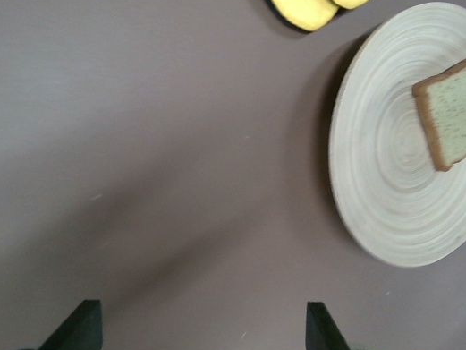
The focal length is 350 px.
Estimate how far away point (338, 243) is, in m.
0.405
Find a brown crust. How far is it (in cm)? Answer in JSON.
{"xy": [419, 89], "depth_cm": 38.9}
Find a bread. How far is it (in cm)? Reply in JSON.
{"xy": [463, 102], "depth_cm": 40.3}
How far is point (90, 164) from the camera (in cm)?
28.7
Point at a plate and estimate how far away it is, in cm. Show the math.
Location: (410, 213)
Edges: (419, 4), (419, 265)
Span in pixels = 265 - 4 = 261 px
Real span ≈ 29.6 cm
Distance = focal length × real span / span in pixels = 350 × 29.6 / 261 = 39.7 cm
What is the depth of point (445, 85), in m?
0.389
